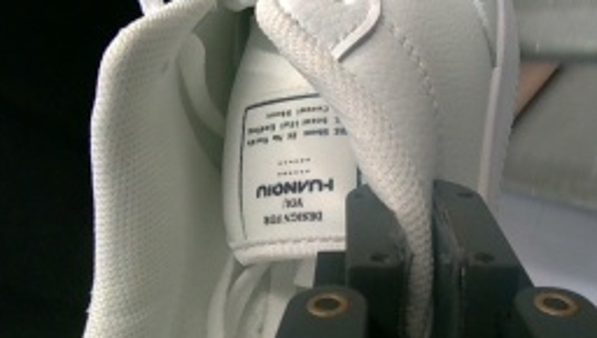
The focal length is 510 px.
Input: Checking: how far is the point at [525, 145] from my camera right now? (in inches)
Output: The depth is 15.8 inches.
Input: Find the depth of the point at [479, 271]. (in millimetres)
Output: 70 millimetres or so.
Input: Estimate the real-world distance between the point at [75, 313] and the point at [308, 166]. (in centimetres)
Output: approx 138.2 centimetres
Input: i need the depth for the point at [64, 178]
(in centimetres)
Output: Looks like 129.9 centimetres.
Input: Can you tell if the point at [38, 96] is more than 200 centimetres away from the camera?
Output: No.
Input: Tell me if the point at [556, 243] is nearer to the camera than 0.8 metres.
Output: Yes.
